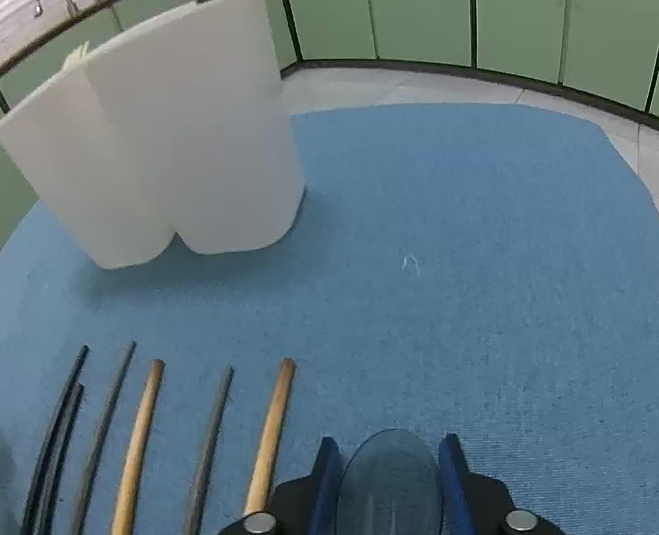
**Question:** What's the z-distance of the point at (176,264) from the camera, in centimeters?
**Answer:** Depth: 20.6 cm.

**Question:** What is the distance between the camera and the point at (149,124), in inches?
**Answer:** The point at (149,124) sits about 5.5 in away.

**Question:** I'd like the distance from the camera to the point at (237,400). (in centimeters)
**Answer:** It's about 14.0 cm away.

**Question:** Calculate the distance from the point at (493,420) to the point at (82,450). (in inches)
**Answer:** Estimated: 6.9 in.

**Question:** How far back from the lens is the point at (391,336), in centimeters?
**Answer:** Close to 14.4 cm.

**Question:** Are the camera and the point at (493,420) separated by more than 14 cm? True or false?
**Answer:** false

